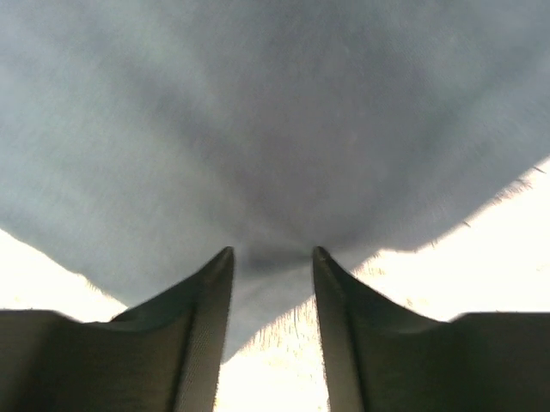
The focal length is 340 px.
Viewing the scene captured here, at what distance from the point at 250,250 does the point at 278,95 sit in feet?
0.26

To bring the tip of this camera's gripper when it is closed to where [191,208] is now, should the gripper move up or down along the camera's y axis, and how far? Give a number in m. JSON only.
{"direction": "up", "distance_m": 0.020}

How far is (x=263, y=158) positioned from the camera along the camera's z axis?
0.14 m

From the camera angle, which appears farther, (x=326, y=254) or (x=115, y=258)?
(x=115, y=258)

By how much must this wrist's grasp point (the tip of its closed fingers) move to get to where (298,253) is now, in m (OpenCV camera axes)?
(0.013, 0.003, 0.018)

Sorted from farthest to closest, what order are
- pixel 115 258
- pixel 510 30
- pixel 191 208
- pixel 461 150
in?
pixel 115 258, pixel 191 208, pixel 461 150, pixel 510 30

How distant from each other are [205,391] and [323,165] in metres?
0.09

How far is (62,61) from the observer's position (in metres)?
0.13

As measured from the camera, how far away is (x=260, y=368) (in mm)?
231

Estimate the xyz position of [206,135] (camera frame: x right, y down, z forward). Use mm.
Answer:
(-28, -30, 137)

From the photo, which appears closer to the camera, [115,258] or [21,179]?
[21,179]

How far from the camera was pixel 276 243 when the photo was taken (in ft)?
0.54

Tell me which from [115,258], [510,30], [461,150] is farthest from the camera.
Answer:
[115,258]

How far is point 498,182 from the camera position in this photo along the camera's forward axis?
135mm

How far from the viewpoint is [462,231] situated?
150 millimetres

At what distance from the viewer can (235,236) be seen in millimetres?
166

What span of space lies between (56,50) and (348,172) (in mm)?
121

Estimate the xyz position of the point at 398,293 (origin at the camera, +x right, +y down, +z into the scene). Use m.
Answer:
(0.065, 0.044, 0.176)

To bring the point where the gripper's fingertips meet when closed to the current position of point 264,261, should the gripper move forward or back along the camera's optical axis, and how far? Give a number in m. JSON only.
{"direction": "forward", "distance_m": 0.024}

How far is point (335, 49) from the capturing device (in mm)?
114

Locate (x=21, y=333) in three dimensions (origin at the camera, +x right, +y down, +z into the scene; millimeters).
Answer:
(-25, 12, 33)

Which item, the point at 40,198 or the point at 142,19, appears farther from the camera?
the point at 40,198

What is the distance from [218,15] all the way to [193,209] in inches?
3.24

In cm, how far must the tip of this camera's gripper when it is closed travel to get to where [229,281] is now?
2.8

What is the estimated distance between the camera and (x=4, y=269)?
20.0 cm

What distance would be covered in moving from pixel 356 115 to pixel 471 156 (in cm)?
4.8

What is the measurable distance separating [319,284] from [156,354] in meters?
0.07
